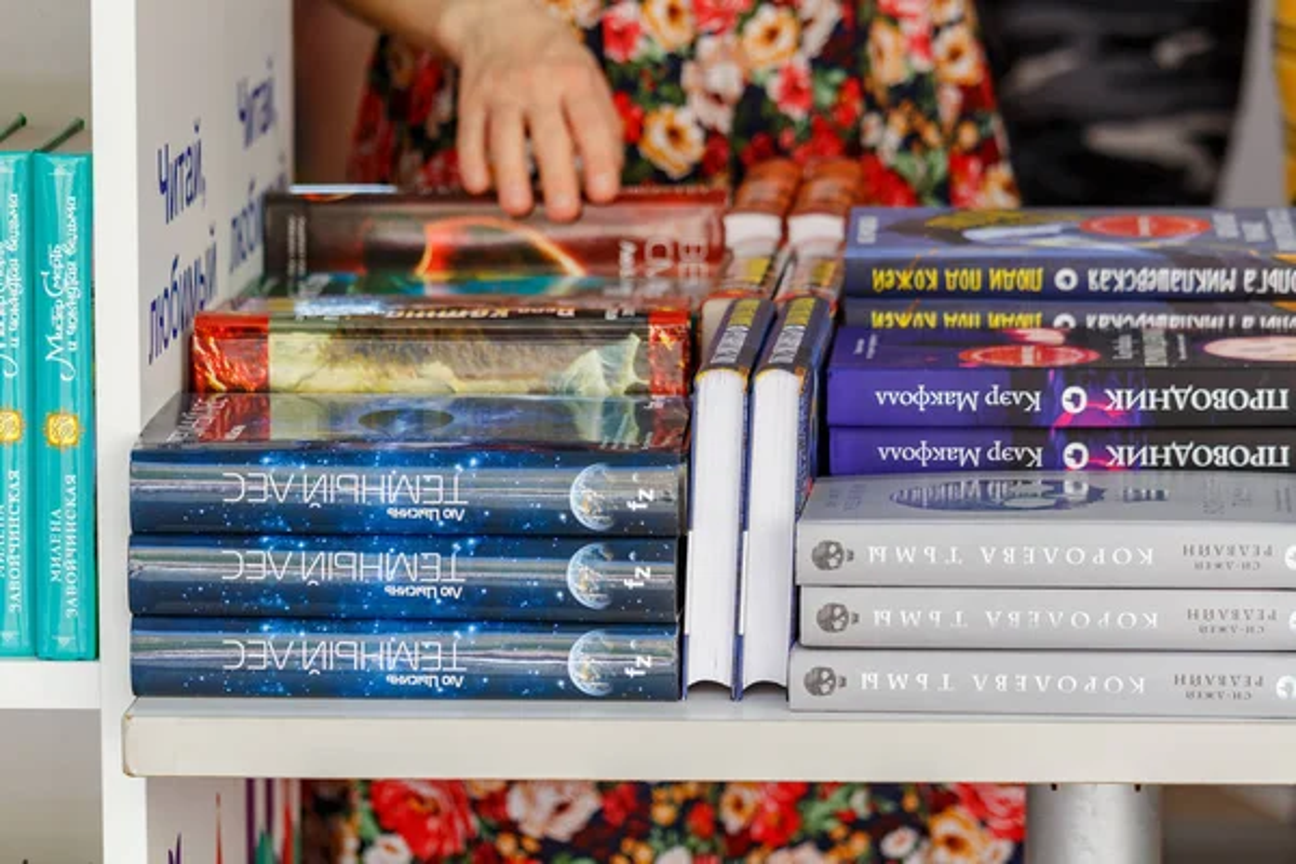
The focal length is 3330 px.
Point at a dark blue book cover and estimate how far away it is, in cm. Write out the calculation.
Location: (411, 467)
Opposite edges: (130, 467), (683, 463)
Apparent size = sqrt((683 - 130)**2 + (467 - 463)**2) = 553 px
Actual size ~ 21.0 cm
Distance from the camera = focal length * actual size / apparent size = 3330 * 21.0 / 553 = 126.5 cm
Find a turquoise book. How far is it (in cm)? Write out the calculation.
Location: (63, 400)
Opposite edges: (68, 128), (68, 659)
Apparent size = 659 - 128 = 531 px
Actual size ~ 20.9 cm
Distance from the camera = focal length * actual size / apparent size = 3330 * 20.9 / 531 = 131.1 cm
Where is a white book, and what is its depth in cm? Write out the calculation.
Location: (778, 484)
Opposite edges: (739, 696), (800, 299)
Apparent size = sqrt((800 - 739)**2 + (696 - 299)**2) = 402 px
Actual size ~ 15.4 cm
Distance from the camera = focal length * actual size / apparent size = 3330 * 15.4 / 402 = 127.6 cm
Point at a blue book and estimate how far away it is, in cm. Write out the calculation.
Location: (409, 577)
Opposite edges: (132, 577), (677, 582)
Apparent size = sqrt((677 - 132)**2 + (582 - 577)**2) = 545 px
Actual size ~ 20.7 cm
Distance from the camera = focal length * actual size / apparent size = 3330 * 20.7 / 545 = 126.5 cm
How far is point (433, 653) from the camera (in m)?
1.270
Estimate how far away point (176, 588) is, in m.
1.269
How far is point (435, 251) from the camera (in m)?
1.497
